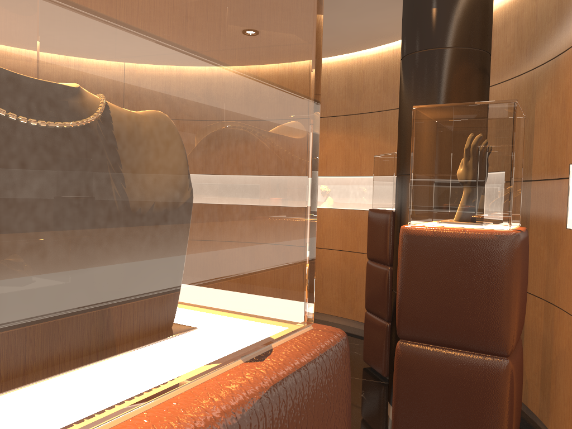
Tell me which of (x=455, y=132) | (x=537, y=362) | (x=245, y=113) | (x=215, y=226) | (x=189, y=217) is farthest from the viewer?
(x=537, y=362)

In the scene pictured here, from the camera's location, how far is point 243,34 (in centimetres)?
33

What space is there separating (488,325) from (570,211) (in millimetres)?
1595

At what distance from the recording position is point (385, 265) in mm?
4386

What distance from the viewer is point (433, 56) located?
3.28m

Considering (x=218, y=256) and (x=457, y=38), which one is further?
(x=457, y=38)

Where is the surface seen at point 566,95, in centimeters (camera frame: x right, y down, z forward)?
(181, -76, 319)

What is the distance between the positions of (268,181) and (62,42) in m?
0.18

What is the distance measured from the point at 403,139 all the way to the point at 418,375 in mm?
1877

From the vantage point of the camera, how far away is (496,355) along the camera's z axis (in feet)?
6.31

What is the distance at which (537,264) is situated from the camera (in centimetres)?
355

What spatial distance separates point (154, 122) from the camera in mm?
262

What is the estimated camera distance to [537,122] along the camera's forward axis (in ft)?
11.8

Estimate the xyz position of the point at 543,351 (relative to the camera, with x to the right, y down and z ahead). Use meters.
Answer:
(1.77, 0.95, 3.42)

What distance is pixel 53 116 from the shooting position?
0.21m

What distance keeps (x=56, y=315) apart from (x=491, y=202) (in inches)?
76.4

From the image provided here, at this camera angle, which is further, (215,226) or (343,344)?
(343,344)

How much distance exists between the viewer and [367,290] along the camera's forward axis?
4.65 meters

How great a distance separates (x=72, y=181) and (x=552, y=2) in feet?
13.3

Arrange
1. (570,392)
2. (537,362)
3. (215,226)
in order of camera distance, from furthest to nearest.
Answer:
(537,362)
(570,392)
(215,226)

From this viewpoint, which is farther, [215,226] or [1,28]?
[215,226]

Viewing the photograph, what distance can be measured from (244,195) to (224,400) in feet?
0.43

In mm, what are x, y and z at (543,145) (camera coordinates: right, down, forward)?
(1825, -489, 3514)
